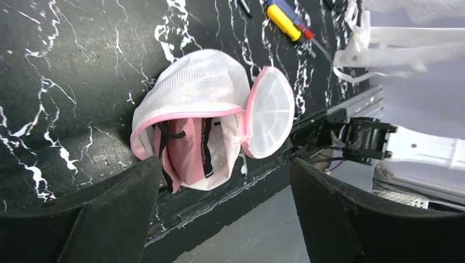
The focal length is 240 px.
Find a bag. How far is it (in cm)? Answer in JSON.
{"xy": [202, 116], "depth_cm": 24.4}
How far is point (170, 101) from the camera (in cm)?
23.6
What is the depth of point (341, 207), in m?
0.08
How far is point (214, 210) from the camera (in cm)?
40.8
